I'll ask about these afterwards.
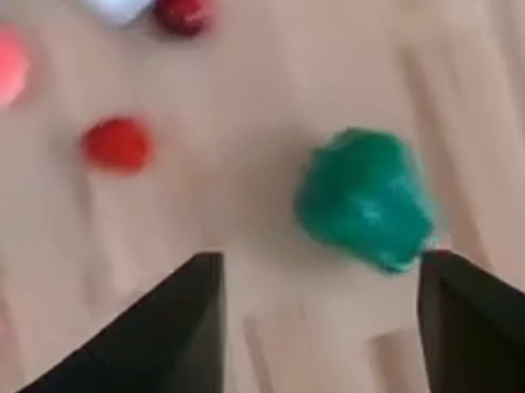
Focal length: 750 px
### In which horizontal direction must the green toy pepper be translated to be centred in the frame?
Left

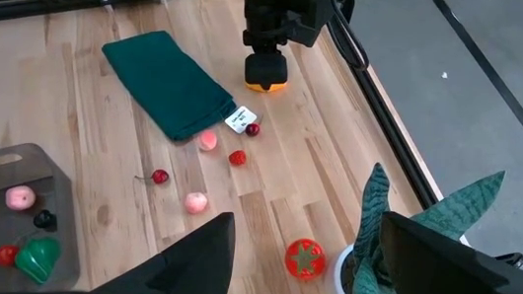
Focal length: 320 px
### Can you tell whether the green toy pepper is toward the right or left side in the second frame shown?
Left

